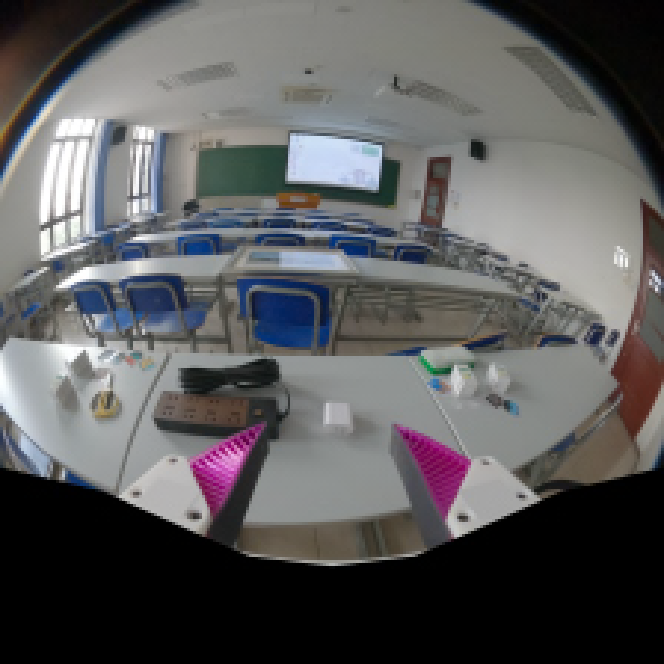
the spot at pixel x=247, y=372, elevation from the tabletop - 4.7 cm.
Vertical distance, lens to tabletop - 36.8 cm.
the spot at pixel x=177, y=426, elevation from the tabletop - 1.9 cm.
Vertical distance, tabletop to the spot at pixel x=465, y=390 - 2.2 cm.
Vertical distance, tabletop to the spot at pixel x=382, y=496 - 0.0 cm.
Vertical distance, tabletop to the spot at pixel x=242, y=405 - 3.1 cm.
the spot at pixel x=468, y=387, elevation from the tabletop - 2.9 cm.
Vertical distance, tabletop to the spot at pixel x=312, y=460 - 0.0 cm.
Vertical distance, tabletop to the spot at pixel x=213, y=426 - 2.9 cm.
